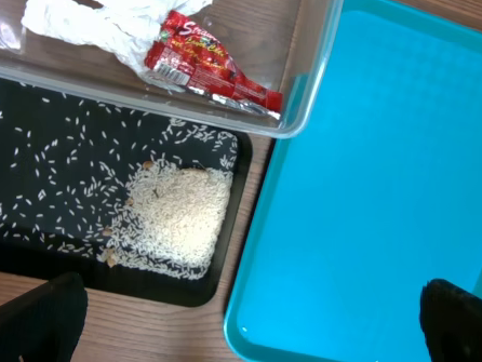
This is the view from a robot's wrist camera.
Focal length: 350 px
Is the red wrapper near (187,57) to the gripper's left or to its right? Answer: Left.
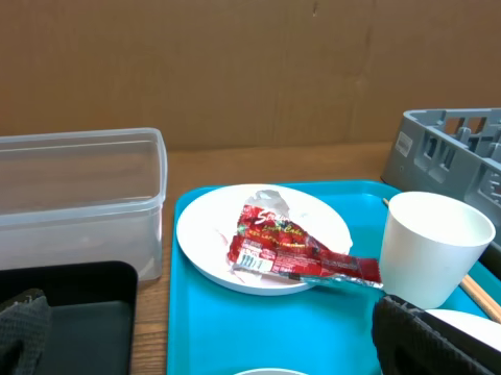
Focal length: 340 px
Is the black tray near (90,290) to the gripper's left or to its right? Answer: Left.
